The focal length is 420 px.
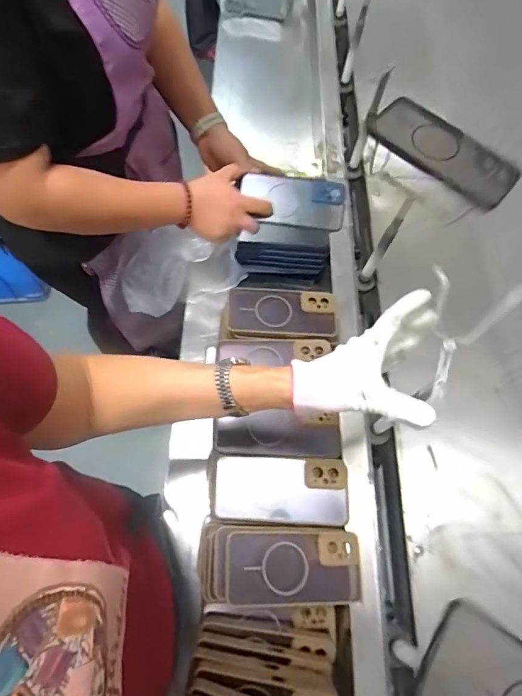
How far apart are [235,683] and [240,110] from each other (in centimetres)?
115.4

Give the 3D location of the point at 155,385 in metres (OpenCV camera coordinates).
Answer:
(-0.100, 0.035, 0.396)

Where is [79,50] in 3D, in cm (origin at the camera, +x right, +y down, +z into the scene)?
(-20.5, -33.6, 45.8)

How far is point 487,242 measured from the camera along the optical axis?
2.422ft

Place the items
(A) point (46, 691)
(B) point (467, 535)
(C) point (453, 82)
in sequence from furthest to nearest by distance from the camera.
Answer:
(C) point (453, 82), (B) point (467, 535), (A) point (46, 691)

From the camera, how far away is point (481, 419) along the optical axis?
0.638 meters

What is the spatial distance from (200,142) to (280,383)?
0.527 meters

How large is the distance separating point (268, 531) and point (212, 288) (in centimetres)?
41.0

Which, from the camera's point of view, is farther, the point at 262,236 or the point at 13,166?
the point at 262,236

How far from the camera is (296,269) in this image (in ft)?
2.496

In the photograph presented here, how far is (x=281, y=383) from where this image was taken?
39.2 centimetres

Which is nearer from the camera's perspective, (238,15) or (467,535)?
(467,535)

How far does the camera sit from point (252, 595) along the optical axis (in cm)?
49.2

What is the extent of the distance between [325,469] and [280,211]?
1.297 feet

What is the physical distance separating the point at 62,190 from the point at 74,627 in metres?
0.450

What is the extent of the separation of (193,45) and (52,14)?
6.491 ft

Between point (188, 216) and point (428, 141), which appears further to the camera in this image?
point (188, 216)

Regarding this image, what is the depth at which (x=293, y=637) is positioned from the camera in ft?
1.765

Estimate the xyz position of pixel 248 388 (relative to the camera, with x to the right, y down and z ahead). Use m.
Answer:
(-0.012, 0.038, 0.396)

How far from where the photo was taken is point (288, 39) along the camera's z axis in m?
1.180

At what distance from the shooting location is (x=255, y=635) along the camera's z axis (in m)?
0.534

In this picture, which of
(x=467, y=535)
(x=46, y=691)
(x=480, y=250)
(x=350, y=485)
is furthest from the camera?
(x=480, y=250)

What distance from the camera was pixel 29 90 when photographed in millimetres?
437
